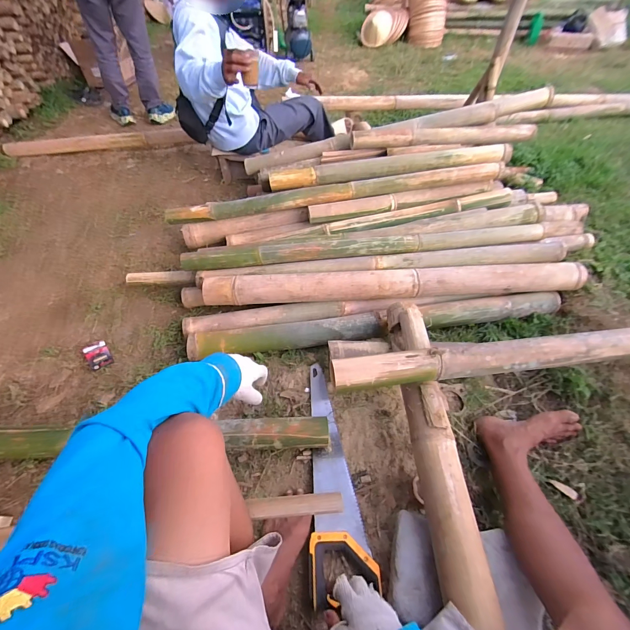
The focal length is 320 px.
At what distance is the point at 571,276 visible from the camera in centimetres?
104.8

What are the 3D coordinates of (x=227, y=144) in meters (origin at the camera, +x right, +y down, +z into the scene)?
(-0.442, -0.862, 1.617)

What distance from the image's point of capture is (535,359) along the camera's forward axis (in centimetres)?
73.6

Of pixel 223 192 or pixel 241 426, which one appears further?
pixel 223 192

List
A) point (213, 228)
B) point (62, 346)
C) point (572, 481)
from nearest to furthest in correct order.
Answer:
point (572, 481) → point (62, 346) → point (213, 228)

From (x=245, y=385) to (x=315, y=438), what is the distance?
0.820 ft

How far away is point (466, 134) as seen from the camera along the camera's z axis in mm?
1316

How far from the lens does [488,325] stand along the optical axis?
106.1cm

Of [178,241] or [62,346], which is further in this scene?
[178,241]

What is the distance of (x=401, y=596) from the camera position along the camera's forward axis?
57.5 centimetres

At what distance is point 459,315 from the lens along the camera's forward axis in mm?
1031

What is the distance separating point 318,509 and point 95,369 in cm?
76.0

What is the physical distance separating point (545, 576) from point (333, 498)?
35.7cm

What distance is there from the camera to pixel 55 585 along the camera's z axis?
19.2cm

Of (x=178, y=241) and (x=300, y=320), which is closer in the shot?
(x=300, y=320)

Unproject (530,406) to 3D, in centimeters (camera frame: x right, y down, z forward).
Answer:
(61.6, 26.3, 91.5)

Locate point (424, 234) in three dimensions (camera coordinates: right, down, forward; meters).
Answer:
(0.368, -0.271, 1.075)

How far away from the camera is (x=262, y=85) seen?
1.70m

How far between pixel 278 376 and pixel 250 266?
0.37 meters

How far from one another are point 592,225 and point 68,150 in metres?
2.96

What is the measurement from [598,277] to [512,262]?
15.94 inches

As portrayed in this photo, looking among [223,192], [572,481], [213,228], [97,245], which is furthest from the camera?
[223,192]

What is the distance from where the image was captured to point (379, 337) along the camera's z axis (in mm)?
1013
